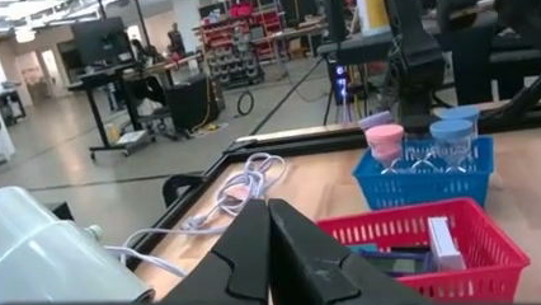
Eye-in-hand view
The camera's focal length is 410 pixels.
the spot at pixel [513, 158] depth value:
23.4 inches
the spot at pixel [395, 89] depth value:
27.8 inches
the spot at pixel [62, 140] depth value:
198.9 inches
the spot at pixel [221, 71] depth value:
203.4 inches
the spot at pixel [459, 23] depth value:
17.5 inches
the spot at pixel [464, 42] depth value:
37.7 inches
